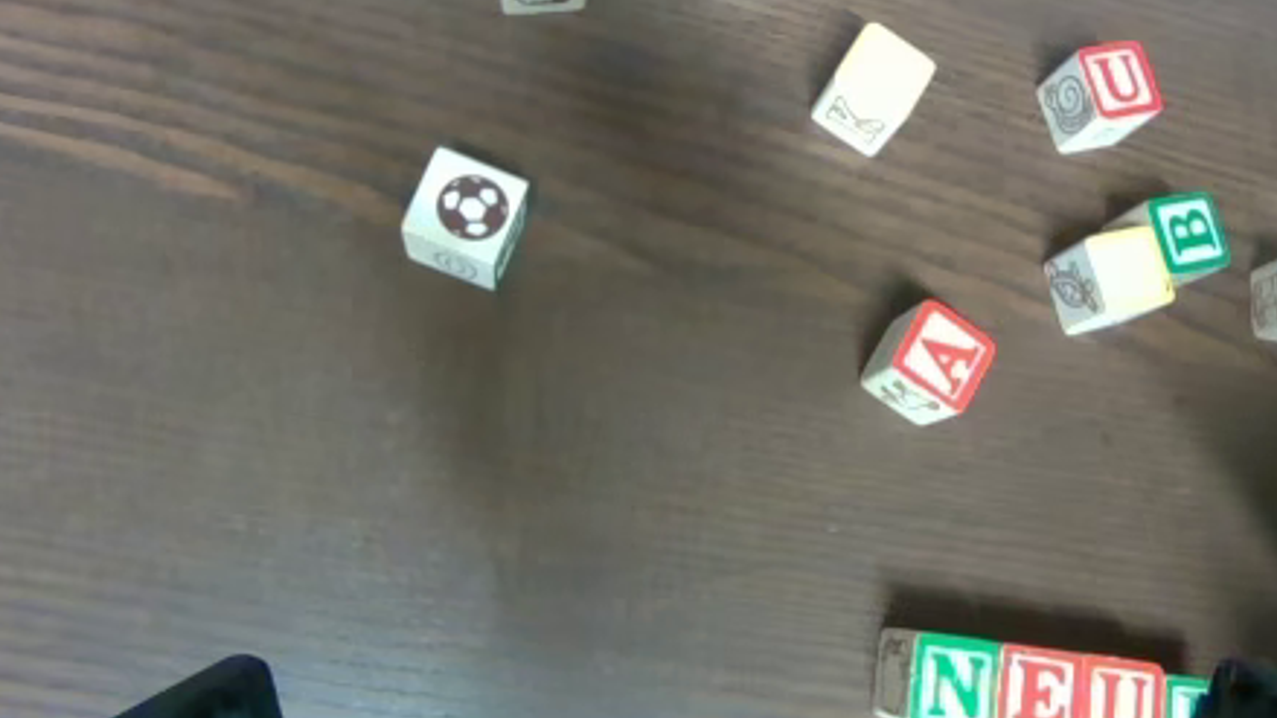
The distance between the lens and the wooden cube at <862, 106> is 338 millimetres.
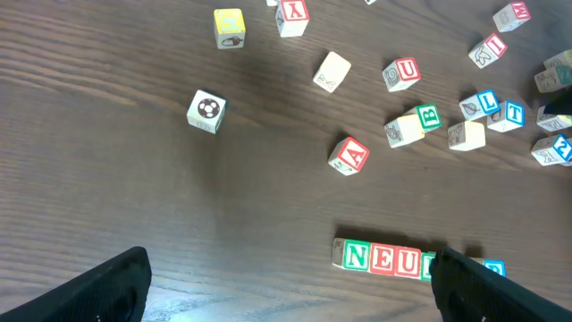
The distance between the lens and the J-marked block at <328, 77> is 339 millimetres.
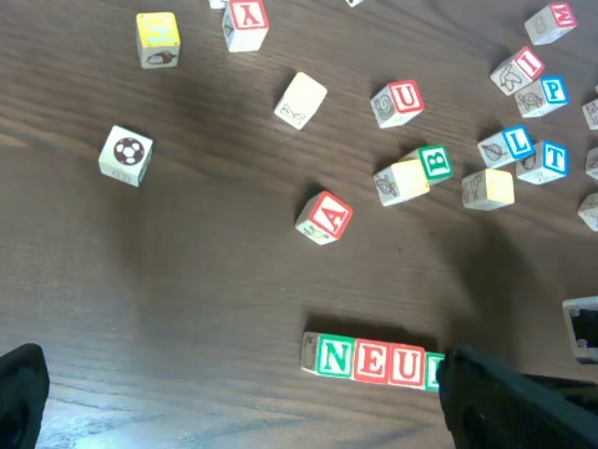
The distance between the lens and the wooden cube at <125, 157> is 288 millimetres.
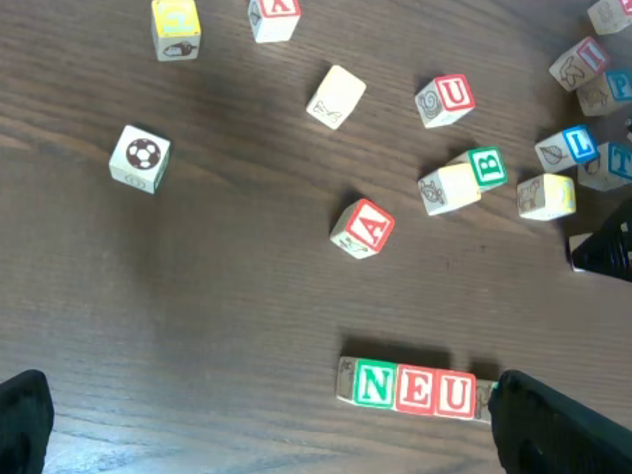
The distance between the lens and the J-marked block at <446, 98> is 355 millimetres.
